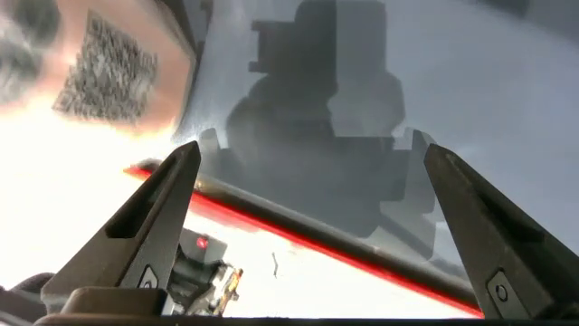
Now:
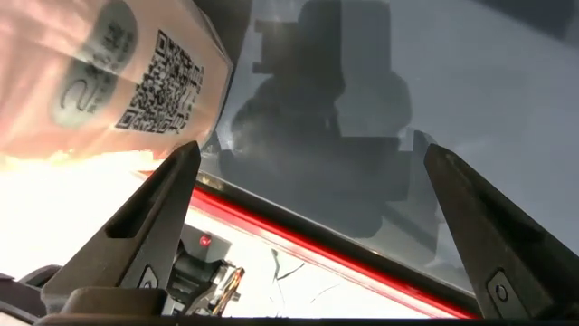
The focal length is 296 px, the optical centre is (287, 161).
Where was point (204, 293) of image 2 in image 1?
[204, 294]
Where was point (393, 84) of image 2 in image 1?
[387, 83]
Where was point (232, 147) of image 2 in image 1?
[226, 146]
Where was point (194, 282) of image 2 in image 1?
[193, 283]
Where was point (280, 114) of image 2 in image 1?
[274, 113]
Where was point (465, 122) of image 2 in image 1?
[460, 121]
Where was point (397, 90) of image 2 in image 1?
[392, 88]
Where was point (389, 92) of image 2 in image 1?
[383, 91]
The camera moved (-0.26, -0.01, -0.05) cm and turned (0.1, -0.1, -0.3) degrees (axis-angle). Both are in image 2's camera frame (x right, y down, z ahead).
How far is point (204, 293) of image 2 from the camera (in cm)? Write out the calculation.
Match in image 1: (204, 294)
Lens distortion: small
Corrected for the turn = (204, 294) rotated by (-0.1, 0.1, 0.3) degrees = (204, 294)
Parallax in y = 294 - 293 = 1 px, too small to triangulate
Estimated depth ~ 82.3 cm
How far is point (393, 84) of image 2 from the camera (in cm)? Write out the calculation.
Match in image 1: (387, 83)
Lens distortion: small
Corrected for the turn = (387, 83) rotated by (-0.1, 0.1, 0.3) degrees = (388, 84)
Parallax in x = 388 - 393 = -5 px, too small to triangulate
Estimated depth ~ 14.4 cm
